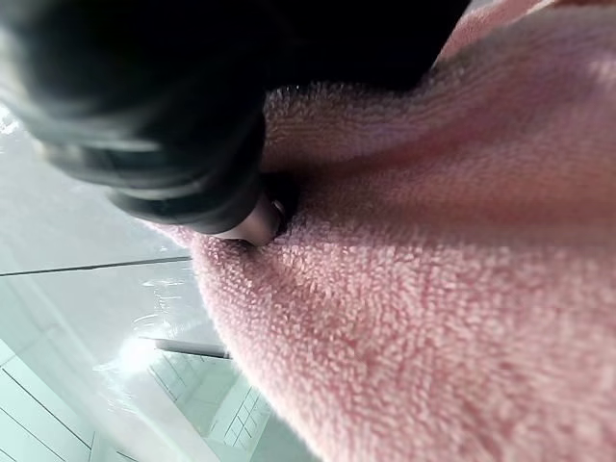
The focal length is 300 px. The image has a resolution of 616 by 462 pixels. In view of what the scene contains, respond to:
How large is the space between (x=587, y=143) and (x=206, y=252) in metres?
0.112

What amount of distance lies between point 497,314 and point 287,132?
0.072m

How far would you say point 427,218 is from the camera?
0.093 metres

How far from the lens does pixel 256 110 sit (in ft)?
0.212

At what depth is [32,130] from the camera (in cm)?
6.5

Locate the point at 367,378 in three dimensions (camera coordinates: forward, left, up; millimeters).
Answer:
(86, -21, -38)

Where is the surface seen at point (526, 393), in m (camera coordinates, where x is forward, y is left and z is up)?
(0.071, -0.055, -0.035)

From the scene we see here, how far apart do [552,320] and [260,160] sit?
0.262 ft

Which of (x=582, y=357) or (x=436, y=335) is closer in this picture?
(x=582, y=357)

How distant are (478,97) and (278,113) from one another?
0.060 metres

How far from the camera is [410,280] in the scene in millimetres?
94

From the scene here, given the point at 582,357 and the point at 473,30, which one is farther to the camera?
the point at 473,30

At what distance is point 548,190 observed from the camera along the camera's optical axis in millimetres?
86

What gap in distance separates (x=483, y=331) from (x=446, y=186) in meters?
0.044

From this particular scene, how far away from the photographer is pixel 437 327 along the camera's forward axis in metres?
0.088

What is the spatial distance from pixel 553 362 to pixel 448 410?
27 millimetres

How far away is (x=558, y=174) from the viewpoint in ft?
0.285

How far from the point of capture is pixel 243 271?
0.300 feet

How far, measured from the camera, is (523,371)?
73 mm

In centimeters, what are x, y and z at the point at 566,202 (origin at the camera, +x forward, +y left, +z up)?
(8.2, -7.4, 1.1)

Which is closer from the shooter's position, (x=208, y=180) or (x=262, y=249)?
(x=208, y=180)
